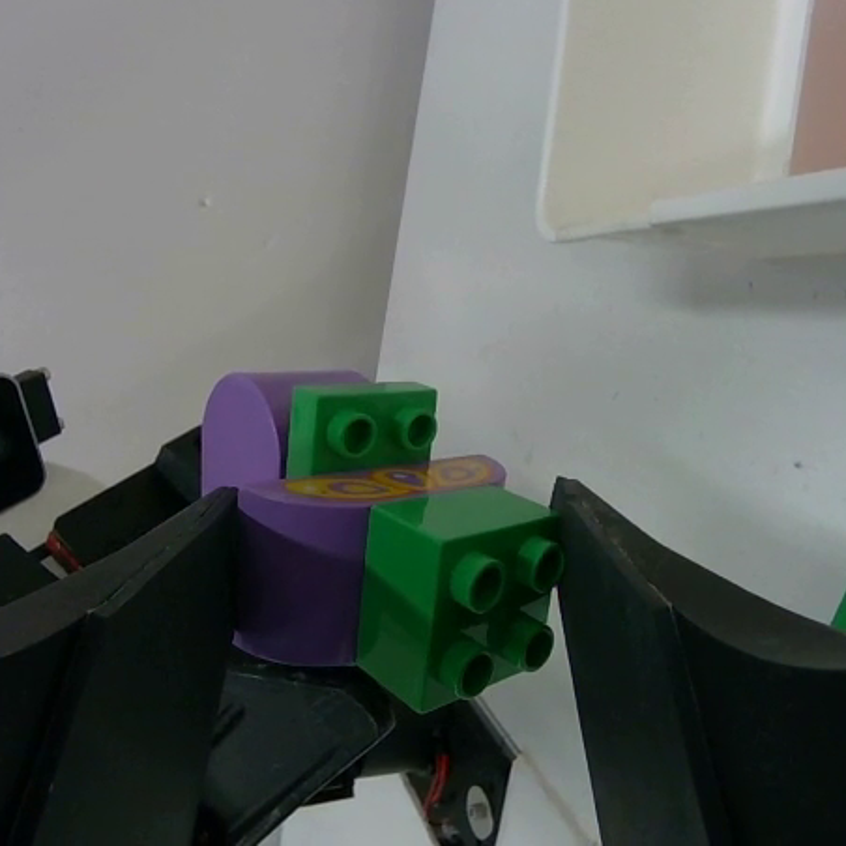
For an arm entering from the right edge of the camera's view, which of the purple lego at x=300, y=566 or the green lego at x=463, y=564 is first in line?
The green lego
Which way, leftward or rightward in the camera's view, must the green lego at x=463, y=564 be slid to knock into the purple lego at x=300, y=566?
Leftward
